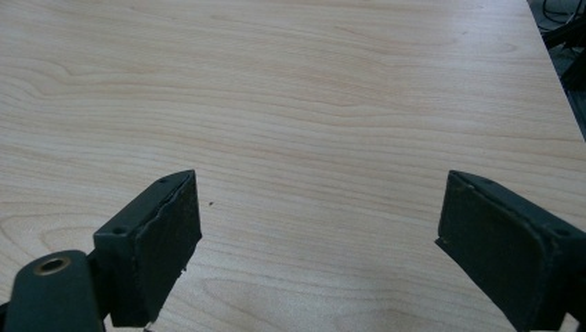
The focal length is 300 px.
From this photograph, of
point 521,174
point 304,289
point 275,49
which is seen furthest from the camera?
point 275,49

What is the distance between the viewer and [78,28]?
10.89 inches

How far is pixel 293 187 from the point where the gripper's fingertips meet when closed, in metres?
0.047

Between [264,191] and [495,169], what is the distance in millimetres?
123

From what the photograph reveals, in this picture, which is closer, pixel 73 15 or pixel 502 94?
pixel 502 94

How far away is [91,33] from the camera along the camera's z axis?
10.61 inches

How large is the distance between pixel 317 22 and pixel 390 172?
0.165 metres

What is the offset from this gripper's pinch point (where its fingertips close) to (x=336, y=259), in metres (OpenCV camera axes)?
(0.011, 0.035, 0.021)

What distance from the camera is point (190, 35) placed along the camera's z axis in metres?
0.259

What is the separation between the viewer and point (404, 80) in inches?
8.13

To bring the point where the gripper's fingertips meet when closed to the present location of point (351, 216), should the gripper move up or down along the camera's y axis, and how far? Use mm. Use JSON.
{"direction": "down", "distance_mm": 18}

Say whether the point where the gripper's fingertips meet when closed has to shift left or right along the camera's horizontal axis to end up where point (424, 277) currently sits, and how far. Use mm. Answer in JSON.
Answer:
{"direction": "right", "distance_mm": 48}

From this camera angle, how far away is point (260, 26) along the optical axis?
26.1cm

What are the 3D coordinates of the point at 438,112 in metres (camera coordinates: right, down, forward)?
(0.091, -0.033, 0.186)

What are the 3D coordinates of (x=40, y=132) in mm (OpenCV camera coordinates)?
(-163, -22, 194)

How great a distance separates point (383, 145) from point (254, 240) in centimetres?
8.9

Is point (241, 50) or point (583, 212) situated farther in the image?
point (241, 50)

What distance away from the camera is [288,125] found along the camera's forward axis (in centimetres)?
18.6

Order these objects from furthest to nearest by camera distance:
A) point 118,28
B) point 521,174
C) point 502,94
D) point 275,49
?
point 118,28 > point 275,49 > point 502,94 > point 521,174

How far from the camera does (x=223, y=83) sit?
21.4cm

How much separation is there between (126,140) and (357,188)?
0.466ft

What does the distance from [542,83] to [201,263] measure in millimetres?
238

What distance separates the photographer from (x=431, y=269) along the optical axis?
5.09 inches

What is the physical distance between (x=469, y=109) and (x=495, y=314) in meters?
0.120

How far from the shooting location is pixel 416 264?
0.131 m

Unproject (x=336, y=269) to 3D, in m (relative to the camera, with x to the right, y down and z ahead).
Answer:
(0.019, 0.045, 0.131)

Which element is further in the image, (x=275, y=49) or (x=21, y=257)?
(x=275, y=49)
